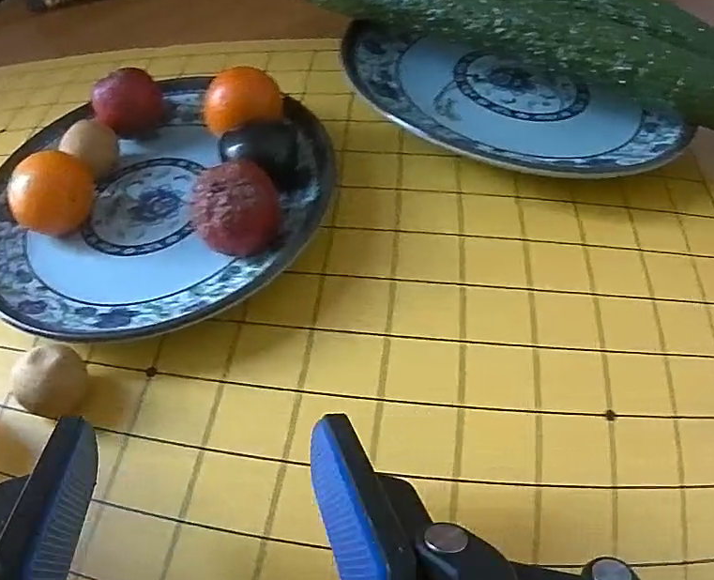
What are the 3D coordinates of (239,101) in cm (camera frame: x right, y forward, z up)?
(-4.2, 20.7, 7.1)

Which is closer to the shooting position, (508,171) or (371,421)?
(371,421)

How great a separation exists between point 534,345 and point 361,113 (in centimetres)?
13.4

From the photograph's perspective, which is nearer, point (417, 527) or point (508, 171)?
point (417, 527)

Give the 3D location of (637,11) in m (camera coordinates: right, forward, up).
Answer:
(0.138, 0.223, 0.123)

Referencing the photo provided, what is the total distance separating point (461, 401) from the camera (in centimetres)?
16.4

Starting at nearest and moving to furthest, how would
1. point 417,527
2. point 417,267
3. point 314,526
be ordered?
point 417,527
point 314,526
point 417,267

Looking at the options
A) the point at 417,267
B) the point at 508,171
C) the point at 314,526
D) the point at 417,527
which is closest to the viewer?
the point at 417,527

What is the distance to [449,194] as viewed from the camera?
0.717 feet

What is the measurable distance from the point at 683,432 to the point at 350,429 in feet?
0.372

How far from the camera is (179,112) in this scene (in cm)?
24.7

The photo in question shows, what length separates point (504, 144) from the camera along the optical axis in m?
0.229

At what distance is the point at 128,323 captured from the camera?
170 millimetres

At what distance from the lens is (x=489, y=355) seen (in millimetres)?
174

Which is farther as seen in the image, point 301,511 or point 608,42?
point 608,42

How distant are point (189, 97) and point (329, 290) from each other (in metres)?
0.127

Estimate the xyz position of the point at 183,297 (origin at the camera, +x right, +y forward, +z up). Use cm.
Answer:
(-5.6, 18.2, -0.2)

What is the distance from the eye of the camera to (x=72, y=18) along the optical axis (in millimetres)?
367

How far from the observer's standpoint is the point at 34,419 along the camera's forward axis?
0.157m

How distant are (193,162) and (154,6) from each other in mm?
215

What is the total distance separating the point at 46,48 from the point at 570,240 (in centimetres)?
35.4

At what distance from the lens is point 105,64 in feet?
0.990

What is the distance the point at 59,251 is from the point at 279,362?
9.9 cm
